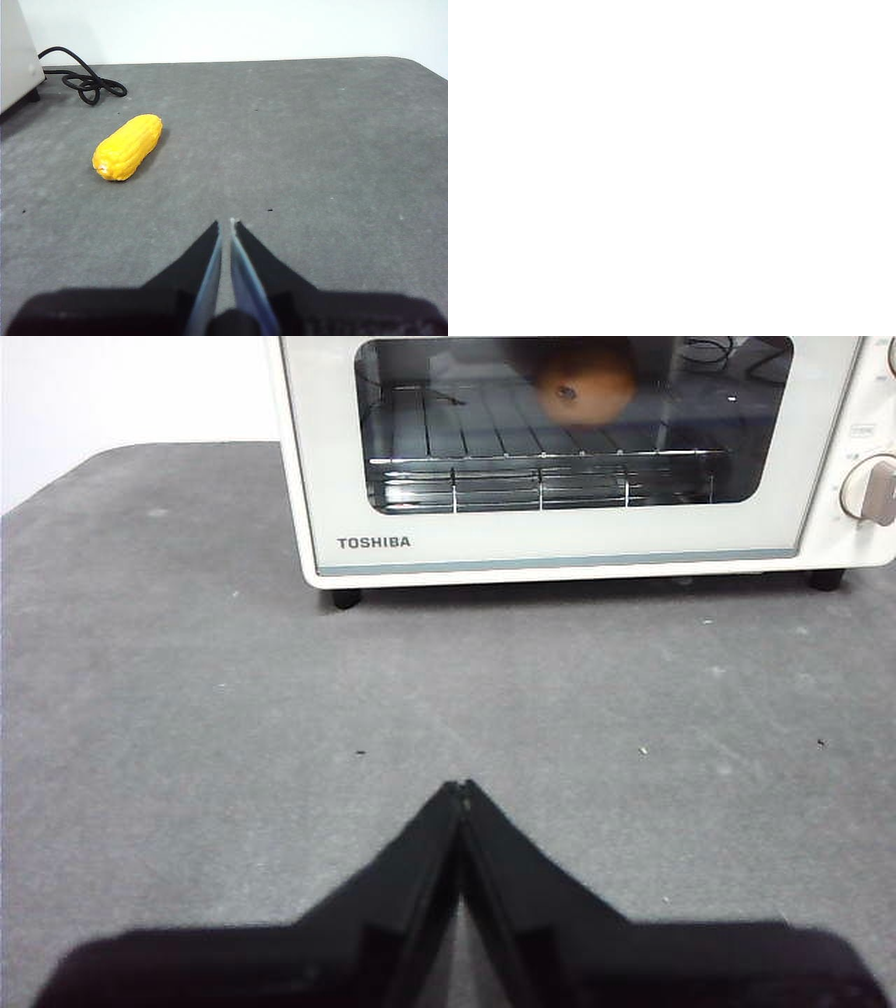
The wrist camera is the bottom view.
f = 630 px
Which is farther out, the spot at <857, 873> or the spot at <588, 748>?
Answer: spot at <588, 748>
What distance separates the spot at <502, 705> from the camera in inches?
Answer: 12.8
Say the depth of the spot at <442, 604>. (Unit: inches)
Answer: 16.2
Looking at this photo, what's the depth of the spot at <774, 561> in inches?
Answer: 15.2
